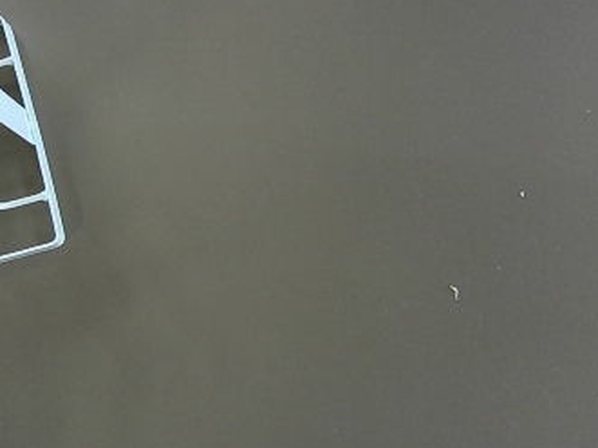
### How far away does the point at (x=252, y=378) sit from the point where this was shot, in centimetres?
44.6 centimetres.

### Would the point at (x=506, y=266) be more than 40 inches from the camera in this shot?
no

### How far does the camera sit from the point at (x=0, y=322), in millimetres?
441 millimetres or so.

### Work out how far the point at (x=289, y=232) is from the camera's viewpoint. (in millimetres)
I'd estimate 453 millimetres.

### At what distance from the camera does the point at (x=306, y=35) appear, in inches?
Maybe 18.2 inches.

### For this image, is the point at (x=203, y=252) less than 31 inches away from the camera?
yes

